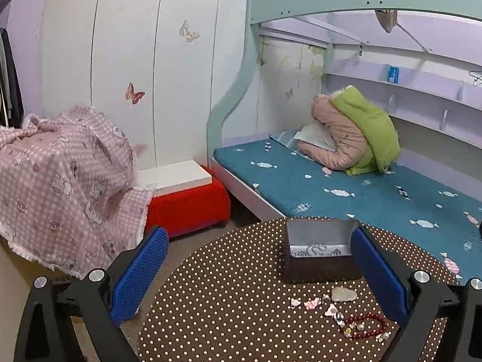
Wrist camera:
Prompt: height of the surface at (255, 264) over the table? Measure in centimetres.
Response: roughly 0 centimetres

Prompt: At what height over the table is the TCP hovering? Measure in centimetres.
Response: roughly 23 centimetres

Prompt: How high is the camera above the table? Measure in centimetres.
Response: roughly 31 centimetres

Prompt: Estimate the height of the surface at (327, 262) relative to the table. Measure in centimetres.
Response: roughly 5 centimetres

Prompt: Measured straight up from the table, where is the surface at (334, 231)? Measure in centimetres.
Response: roughly 4 centimetres

